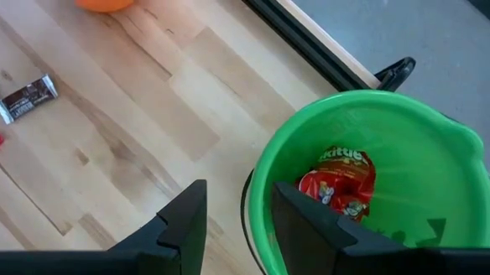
(1) Relative to the red candy packet @ <337, 183>, is the camera's pointing error a rightward one?
Solution: no
(2) If the two vertical halves of the frame changed places, would the part of the round green plastic bucket @ <424, 149> be found to the left of the centre line?
Solution: yes
